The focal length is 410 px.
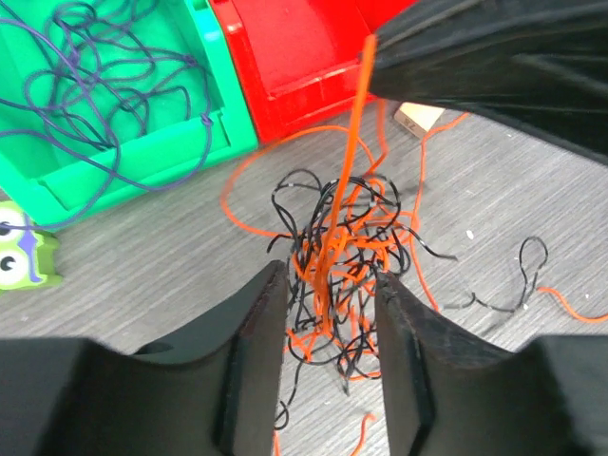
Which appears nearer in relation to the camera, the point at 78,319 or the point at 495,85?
the point at 495,85

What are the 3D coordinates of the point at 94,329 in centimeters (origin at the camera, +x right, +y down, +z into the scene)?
(-11.8, 5.8, 24.3)

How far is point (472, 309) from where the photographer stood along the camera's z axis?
0.264m

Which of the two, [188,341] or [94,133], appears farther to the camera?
[94,133]

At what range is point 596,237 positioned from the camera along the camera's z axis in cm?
28.0

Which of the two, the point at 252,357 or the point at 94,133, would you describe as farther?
the point at 94,133

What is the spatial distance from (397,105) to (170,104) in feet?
0.493

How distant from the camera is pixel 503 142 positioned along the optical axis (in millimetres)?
286

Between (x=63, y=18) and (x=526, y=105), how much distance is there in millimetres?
280

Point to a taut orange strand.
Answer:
(350, 142)

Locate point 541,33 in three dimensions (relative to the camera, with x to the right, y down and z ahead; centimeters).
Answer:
(4.3, -3.5, 7.0)

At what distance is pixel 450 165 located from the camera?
279 millimetres

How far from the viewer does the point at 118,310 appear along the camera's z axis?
0.805ft

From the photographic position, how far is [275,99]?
0.738 ft

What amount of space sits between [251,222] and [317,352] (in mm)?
90

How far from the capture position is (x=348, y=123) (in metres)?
0.276

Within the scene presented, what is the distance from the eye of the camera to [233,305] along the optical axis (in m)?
0.105

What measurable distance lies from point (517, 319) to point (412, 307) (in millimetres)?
206
